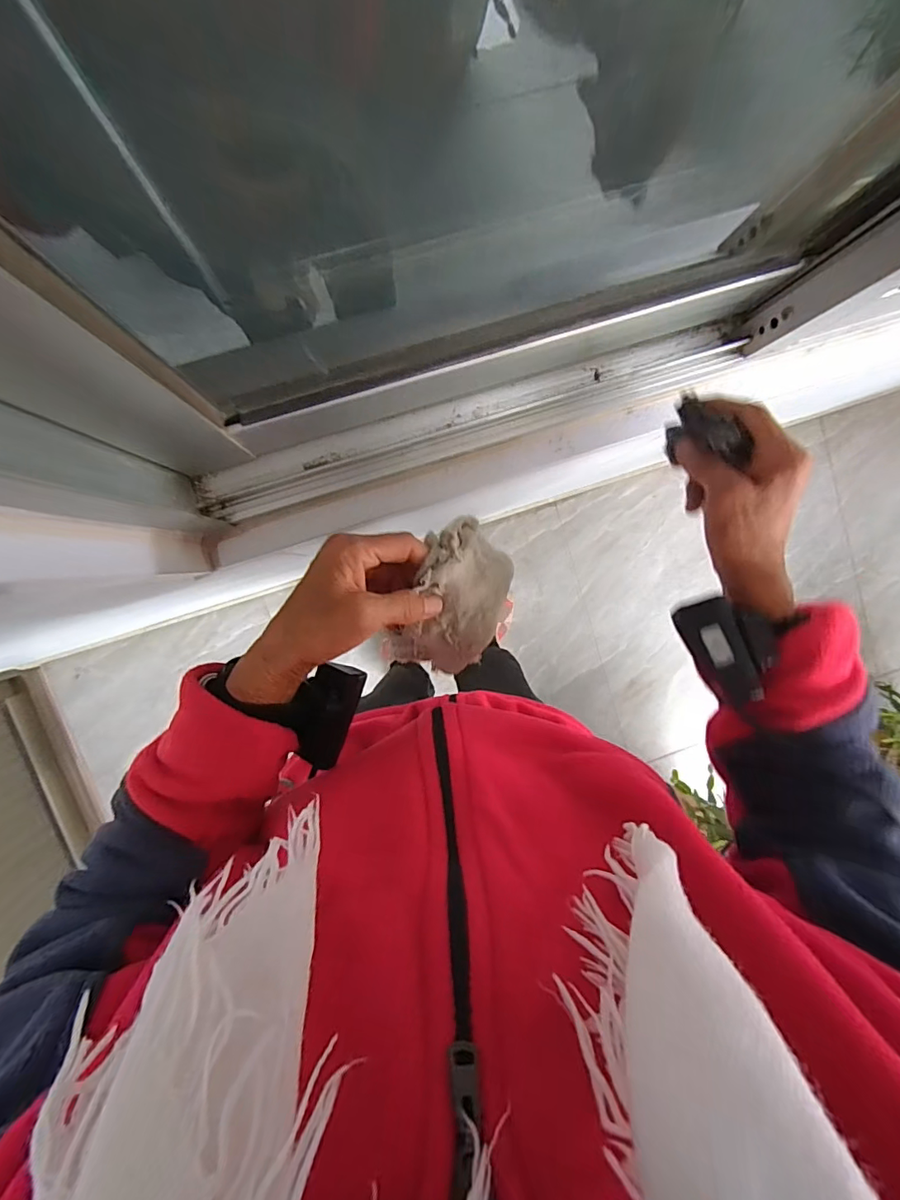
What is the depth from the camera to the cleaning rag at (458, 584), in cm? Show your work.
Opposite edges: (476, 519), (418, 663)
Real size across the view ≈ 10.7 cm
Size in pixels = √((476 - 418)² + (663 - 519)²) = 155 px
Focal length ≈ 500 px
Distance from the camera = focal length · real size / size in pixels = 500 · 10.7 / 155 = 34.5 cm
